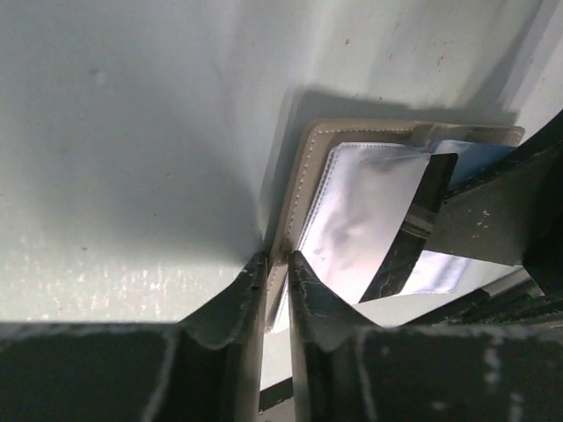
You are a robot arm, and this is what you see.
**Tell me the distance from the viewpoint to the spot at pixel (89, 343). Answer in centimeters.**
The spot at pixel (89, 343) sits about 3.3 centimeters away.

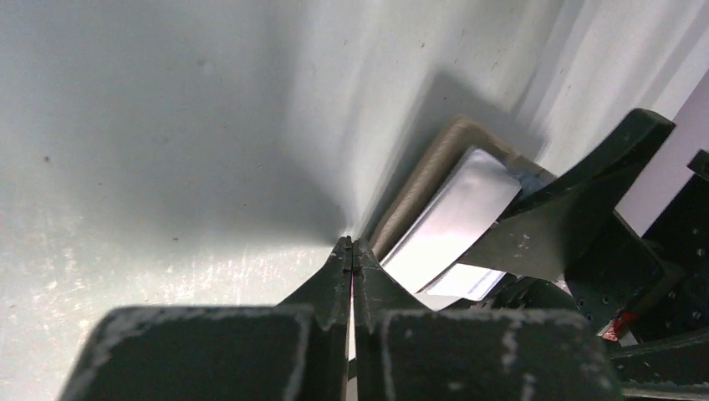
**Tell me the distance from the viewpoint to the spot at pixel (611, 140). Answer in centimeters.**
The spot at pixel (611, 140) sits about 17.8 centimeters away.

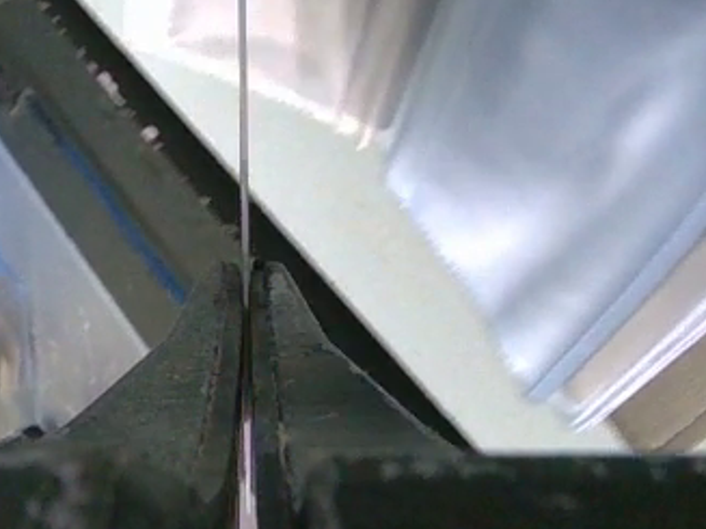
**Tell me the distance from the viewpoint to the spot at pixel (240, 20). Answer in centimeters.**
The spot at pixel (240, 20) sits about 18.6 centimeters away.

